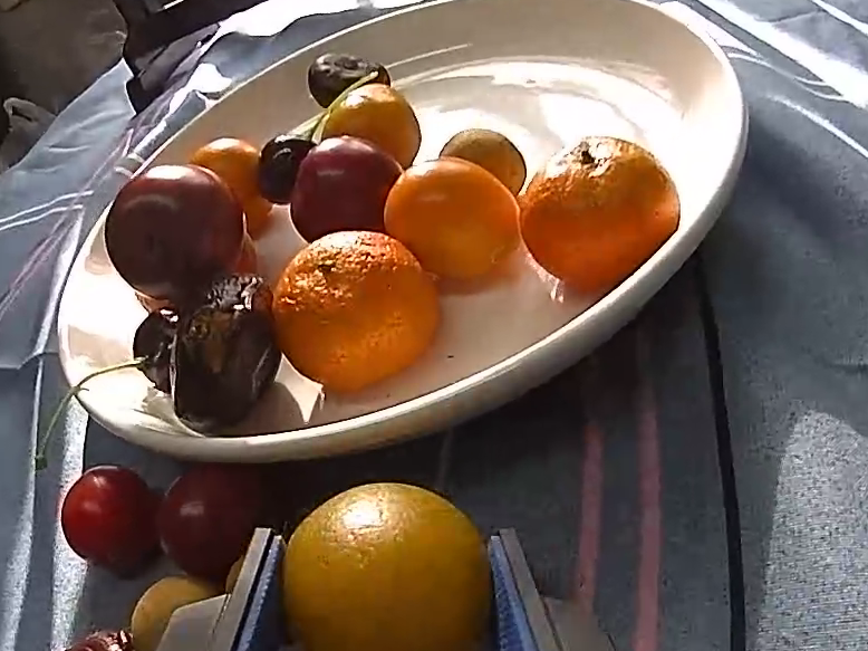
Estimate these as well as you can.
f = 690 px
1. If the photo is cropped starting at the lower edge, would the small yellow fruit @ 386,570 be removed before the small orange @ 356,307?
yes
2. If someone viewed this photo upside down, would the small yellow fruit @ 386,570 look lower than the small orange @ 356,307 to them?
no
